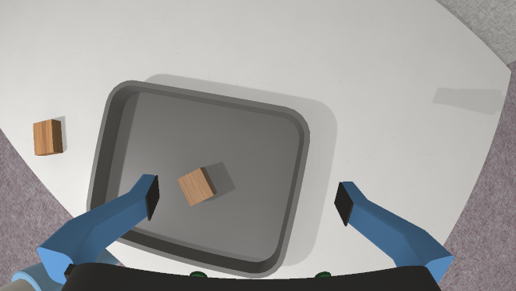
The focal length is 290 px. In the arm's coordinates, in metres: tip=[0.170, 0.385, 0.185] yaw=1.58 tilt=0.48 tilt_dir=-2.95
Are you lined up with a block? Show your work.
Block: at (197, 186)
Going straight down, the gripper lands at: (254, 170)
Error right in the picture ≈ -0.069 m
Error up in the picture ≈ -0.022 m
Picture right, in the arm's axes = (cos(yaw), sin(yaw)) = (cos(1.58), sin(1.58)) = (-0.009, 1.000)
Picture up, in the arm's axes = (-sin(yaw), cos(yaw)) = (-1.000, -0.009)
Move = error right × picture right + error up × picture up = -0.069 × (-0.009, 1.000) + (-0.022) × (-1.000, -0.009) = (0.023, -0.069) m
New position = tip + move = (0.170, 0.385) + (0.023, -0.069) = (0.193, 0.316) m
Distance to move = √(0.023² + (-0.069)²) = 0.073 m
Lined up (within 0.02 m)? 0.073 ≥ 0.02, so no
